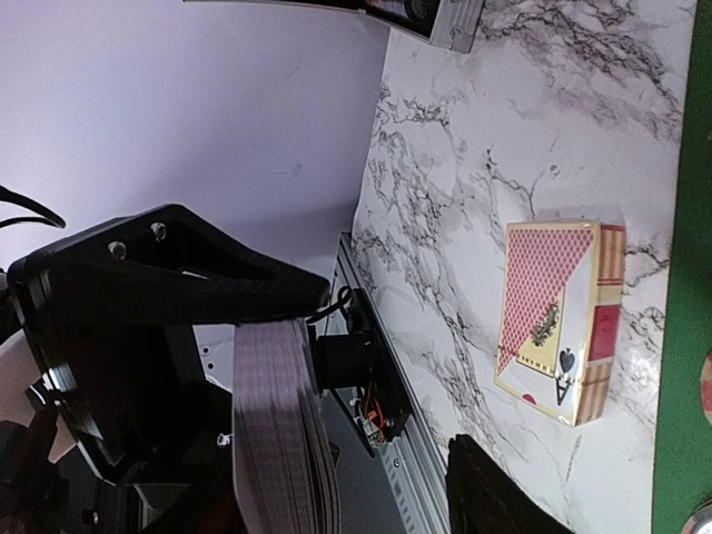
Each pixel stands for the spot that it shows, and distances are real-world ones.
straight-line distance pixel x=90, y=315 to pixel x=551, y=191:
0.213 m
pixel x=116, y=210/pixel x=551, y=191 farther from lens:
pixel x=116, y=210
lens-to-pixel x=571, y=472 distance:
0.155 m
distance camera to pixel x=513, y=501:
0.060 m
pixel x=90, y=315 depth estimate:
0.096 m
pixel x=290, y=338 range from camera:
0.096 m
pixel x=392, y=273 distance to camera:
0.402 m
